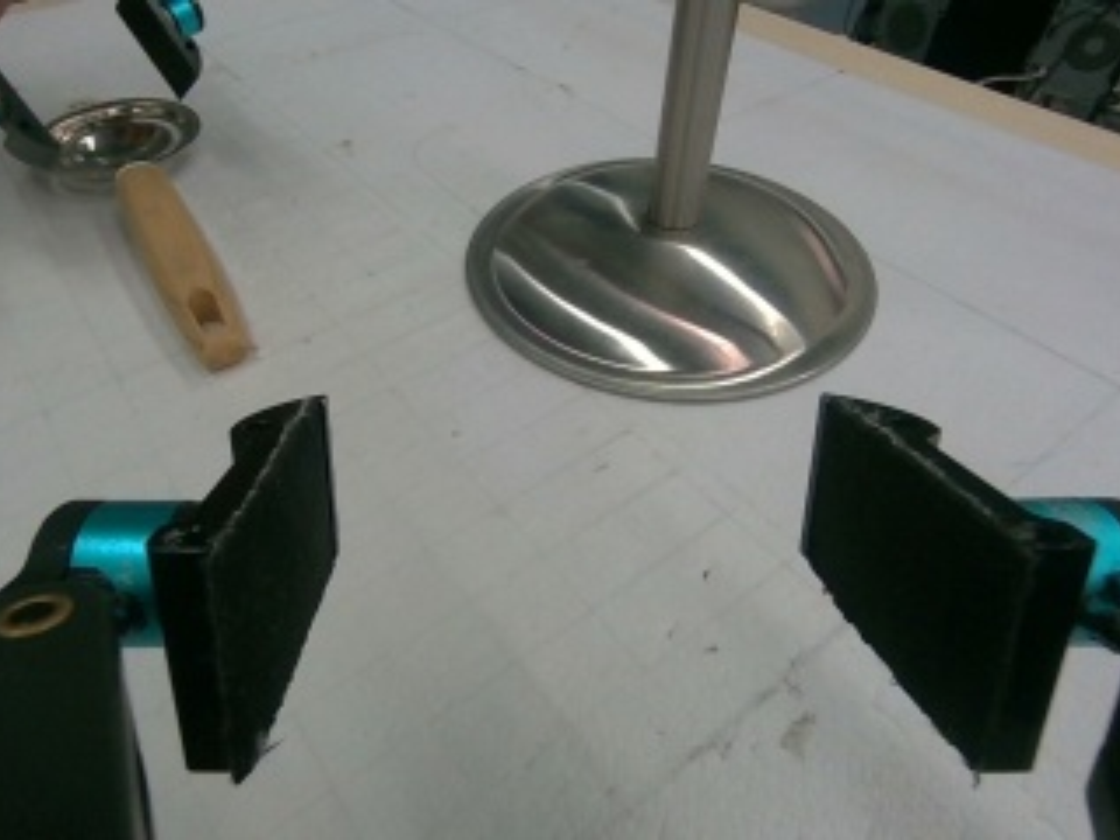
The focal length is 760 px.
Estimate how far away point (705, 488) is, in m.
0.209
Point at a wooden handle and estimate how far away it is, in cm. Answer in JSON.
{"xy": [166, 236], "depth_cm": 27.4}
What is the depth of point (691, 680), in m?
0.171
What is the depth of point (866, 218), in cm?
29.9
